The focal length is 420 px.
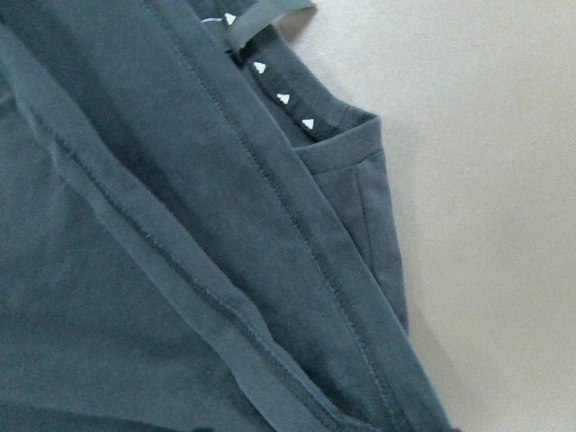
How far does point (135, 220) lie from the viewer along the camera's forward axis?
210 mm

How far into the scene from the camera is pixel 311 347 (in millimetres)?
198

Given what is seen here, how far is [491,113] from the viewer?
0.700 ft

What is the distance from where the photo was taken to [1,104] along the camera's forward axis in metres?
0.24

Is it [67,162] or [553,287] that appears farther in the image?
[67,162]

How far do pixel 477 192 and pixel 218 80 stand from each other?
14.5cm

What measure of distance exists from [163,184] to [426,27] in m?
0.16

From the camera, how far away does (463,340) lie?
0.20 metres

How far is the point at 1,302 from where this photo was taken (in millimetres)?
219

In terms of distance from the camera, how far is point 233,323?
199 millimetres

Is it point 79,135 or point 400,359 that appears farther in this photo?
point 79,135

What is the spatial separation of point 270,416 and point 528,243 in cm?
14.9

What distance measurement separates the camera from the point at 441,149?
21.3cm

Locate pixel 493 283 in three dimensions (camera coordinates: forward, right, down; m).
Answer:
(0.203, 0.100, 0.034)

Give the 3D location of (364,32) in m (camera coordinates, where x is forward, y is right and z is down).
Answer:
(0.224, 0.040, -0.098)

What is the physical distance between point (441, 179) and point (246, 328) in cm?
12.2

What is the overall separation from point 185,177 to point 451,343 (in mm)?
156

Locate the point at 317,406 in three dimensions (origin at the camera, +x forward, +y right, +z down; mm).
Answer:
(190, 13, 87)

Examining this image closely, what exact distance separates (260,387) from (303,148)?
0.12 meters

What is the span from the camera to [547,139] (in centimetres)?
20.9

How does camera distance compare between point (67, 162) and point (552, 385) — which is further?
point (67, 162)
